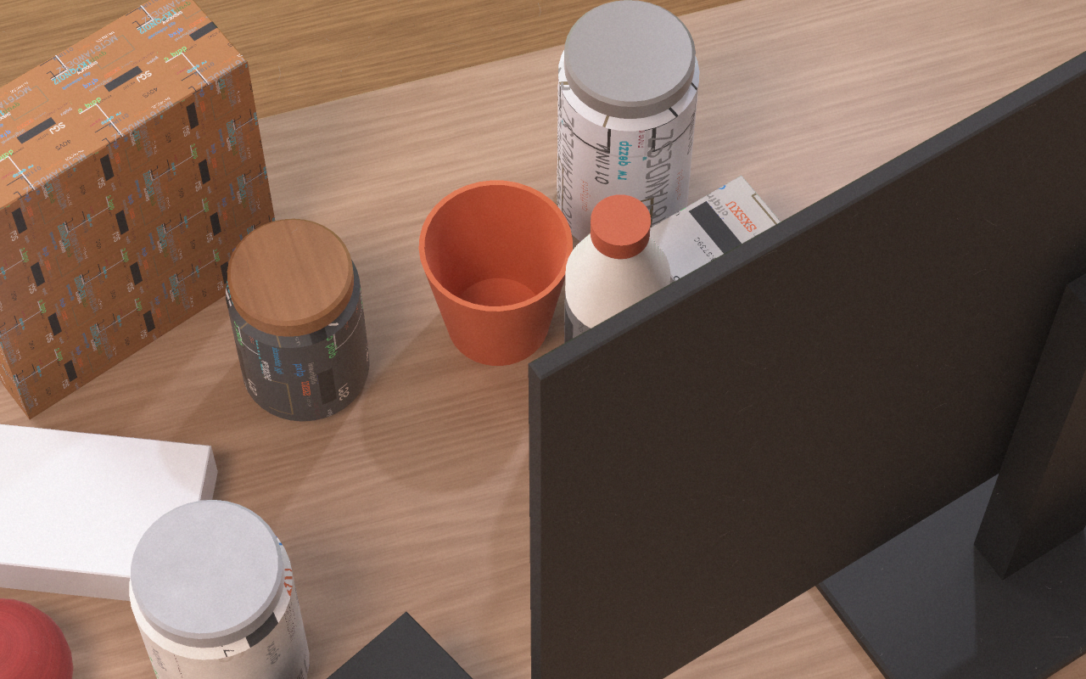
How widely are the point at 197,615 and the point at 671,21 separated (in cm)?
40.5

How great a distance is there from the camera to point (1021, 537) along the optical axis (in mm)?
1273

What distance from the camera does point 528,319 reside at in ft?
4.38

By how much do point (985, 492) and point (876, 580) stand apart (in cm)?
8.1

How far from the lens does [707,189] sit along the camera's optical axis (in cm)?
144.9

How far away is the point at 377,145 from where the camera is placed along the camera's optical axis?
4.804 feet

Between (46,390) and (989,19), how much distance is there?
60.5 cm

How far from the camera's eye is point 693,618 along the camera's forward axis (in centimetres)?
115.9

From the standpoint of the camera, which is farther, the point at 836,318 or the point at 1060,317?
the point at 1060,317

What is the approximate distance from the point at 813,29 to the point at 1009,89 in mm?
123

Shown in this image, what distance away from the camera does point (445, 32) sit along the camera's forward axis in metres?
2.34

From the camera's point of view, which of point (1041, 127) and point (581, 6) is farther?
point (581, 6)

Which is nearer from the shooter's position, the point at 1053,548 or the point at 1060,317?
the point at 1060,317

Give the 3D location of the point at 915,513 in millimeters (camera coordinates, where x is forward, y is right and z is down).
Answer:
(1229, 184, 86)

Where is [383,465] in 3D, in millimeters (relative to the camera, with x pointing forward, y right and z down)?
(1361, -87, 69)

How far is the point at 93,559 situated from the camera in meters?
1.30

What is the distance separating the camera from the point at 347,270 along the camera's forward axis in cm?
129.6
